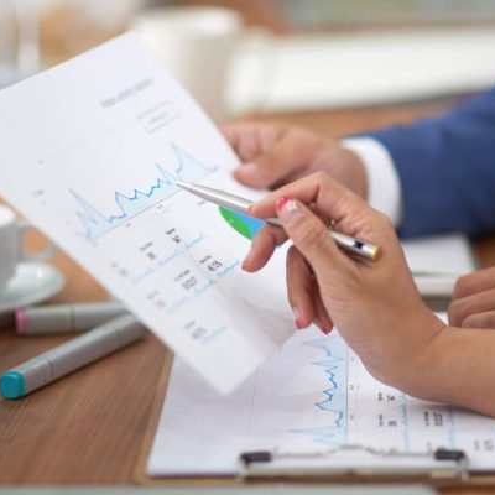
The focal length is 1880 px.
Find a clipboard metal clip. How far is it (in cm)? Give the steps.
Location: (355, 463)
Endpoints: (239, 465), (467, 463)
Size in the image = √((467 - 239)² + (465 - 463)²) = 228 px
Actual size ≈ 13.9 cm
Depth = focal length × actual size / size in the image = 1880 × 13.9 / 228 = 114.6 cm
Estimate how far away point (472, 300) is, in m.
1.347
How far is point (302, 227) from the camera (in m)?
1.200
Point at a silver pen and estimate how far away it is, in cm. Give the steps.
Location: (246, 203)
Endpoints: (175, 183), (380, 255)
Size in the image = √((380 - 175)² + (255 - 183)²) = 217 px
Actual size ≈ 14.2 cm
Depth = focal length × actual size / size in the image = 1880 × 14.2 / 217 = 123.0 cm
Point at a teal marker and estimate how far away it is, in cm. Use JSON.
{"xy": [69, 357], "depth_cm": 132.6}
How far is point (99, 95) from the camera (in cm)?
128.2
